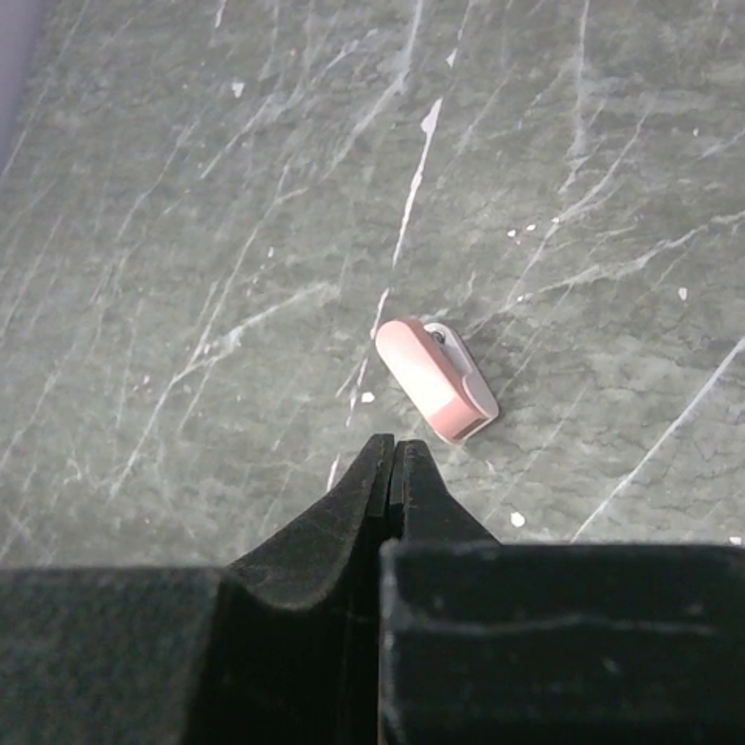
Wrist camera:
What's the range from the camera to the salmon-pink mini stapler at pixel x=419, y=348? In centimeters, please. around 32.1 centimeters
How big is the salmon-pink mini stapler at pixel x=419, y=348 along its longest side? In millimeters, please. around 65 millimeters
